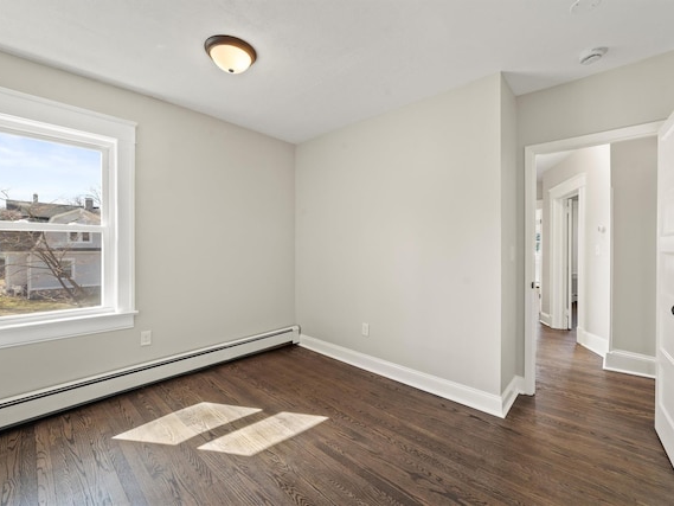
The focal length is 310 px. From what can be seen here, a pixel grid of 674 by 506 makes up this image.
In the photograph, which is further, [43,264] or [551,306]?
[551,306]

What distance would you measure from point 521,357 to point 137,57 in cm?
385

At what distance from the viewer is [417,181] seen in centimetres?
287

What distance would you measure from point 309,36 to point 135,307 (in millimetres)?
2621

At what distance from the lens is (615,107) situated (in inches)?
90.2

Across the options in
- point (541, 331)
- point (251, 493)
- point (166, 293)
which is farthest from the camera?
point (541, 331)

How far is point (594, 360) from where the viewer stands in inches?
135

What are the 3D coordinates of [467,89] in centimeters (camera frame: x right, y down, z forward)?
(107, -134, 253)

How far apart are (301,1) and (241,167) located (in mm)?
2097

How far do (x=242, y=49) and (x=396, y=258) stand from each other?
2113 millimetres

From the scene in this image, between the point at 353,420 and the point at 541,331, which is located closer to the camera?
the point at 353,420

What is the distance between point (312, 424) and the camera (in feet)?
7.37

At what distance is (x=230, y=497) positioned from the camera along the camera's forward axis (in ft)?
5.29

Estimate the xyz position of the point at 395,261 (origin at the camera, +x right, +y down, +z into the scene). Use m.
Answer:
(0.58, 0.08, 3.08)

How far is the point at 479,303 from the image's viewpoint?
2.48m

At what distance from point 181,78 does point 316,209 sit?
6.19 feet

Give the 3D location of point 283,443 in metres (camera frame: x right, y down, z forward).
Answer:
(-0.35, 1.25, 2.04)

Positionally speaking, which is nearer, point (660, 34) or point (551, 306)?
point (660, 34)

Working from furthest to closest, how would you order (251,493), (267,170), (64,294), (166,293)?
(267,170) → (166,293) → (64,294) → (251,493)

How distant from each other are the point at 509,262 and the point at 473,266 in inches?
13.0

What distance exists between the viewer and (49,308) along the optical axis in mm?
2496

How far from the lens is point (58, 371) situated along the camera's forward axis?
7.96ft

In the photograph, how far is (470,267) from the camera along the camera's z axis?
2537 millimetres
